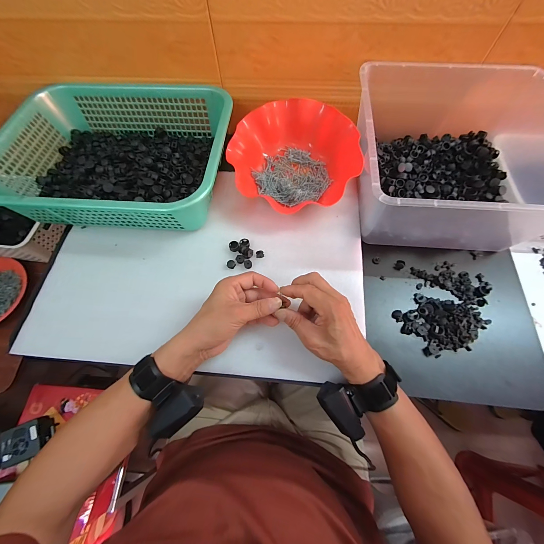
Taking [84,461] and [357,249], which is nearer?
[84,461]

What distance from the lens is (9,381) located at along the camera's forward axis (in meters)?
0.581

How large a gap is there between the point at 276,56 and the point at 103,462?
2.113 feet

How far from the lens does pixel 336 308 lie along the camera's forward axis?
0.980 ft

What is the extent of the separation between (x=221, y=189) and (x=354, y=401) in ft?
1.367

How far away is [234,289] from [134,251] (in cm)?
22.2

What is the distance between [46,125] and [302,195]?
52.2cm

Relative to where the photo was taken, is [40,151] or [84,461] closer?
[84,461]

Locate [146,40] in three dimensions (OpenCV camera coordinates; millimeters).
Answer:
(-216, -399, 438)

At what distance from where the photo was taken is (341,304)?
0.996 feet

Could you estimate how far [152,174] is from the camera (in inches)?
17.61

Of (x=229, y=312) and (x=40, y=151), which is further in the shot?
(x=40, y=151)

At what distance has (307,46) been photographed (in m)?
0.430

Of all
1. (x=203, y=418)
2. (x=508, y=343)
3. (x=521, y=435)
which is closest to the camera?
(x=508, y=343)

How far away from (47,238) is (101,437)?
575 millimetres

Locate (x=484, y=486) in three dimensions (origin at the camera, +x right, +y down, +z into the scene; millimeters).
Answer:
(665, 672, 797)

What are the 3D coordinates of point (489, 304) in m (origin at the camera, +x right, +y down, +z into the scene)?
(0.339, 0.051, 0.396)

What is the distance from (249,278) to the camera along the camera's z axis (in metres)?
0.350

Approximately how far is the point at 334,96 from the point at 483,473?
1159 millimetres

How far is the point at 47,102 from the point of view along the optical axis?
0.492 meters

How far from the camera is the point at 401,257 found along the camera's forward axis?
444 mm

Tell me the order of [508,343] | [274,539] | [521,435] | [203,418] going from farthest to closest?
[521,435], [203,418], [508,343], [274,539]

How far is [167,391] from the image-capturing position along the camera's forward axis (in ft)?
1.006
